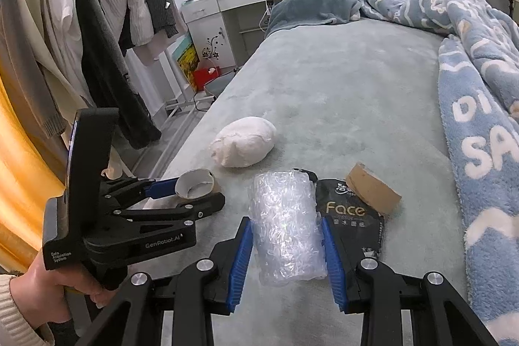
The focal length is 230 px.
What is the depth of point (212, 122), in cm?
35.2
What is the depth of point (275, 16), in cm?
84.5
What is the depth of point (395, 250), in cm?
15.4
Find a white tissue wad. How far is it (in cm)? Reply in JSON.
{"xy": [243, 142], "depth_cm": 22.8}
